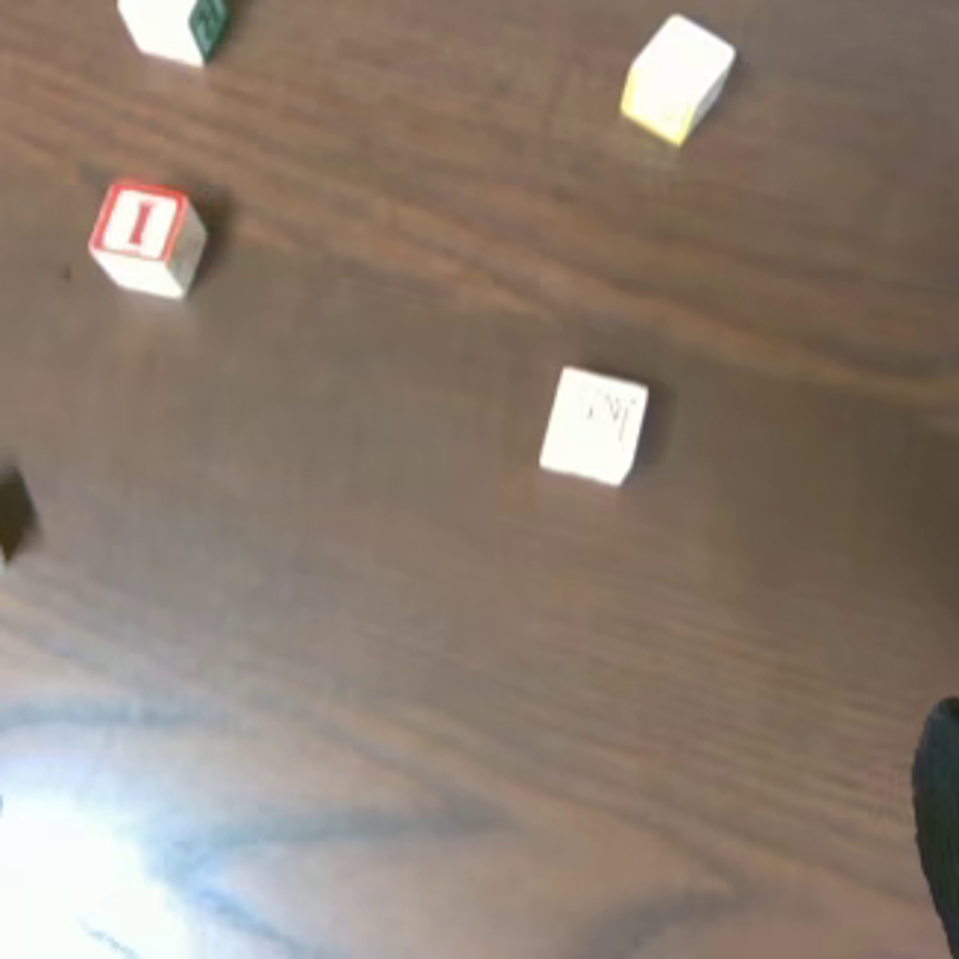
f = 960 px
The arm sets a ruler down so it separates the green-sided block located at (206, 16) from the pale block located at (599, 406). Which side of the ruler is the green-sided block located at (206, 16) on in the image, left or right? Left
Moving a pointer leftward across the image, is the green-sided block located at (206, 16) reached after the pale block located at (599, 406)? Yes
